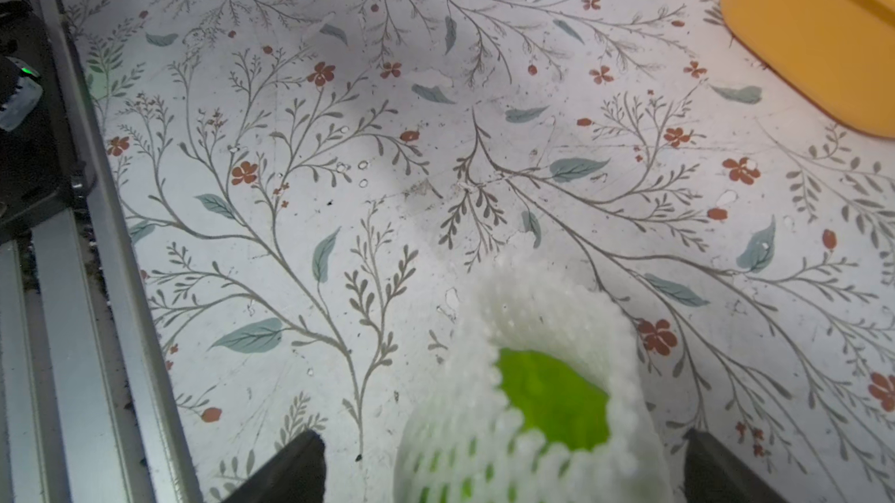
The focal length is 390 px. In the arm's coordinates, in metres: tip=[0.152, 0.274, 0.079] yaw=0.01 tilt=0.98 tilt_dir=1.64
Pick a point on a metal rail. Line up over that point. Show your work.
Metal rail: pixel (75, 286)
Going straight down, the gripper lands at: (524, 462)
Gap right in the picture ≈ -0.232 m
Gap up in the picture ≈ 0.073 m
Picture right, in the arm's axes = (cos(yaw), sin(yaw)) = (cos(0.01), sin(0.01)) = (1.000, 0.010)
Picture up, in the arm's axes = (-sin(yaw), cos(yaw)) = (-0.010, 1.000)
Move = gap right × picture right + gap up × picture up = -0.232 × (1.000, 0.010) + 0.073 × (-0.010, 1.000) = (-0.233, 0.071) m
Target = tip + move = (0.152, 0.274) + (-0.233, 0.071) = (-0.081, 0.345) m
Distance to move = √((-0.233)² + 0.071²) = 0.244 m
Lined up to begin with (within 0.02 m)? 0.244 ≥ 0.02, so no
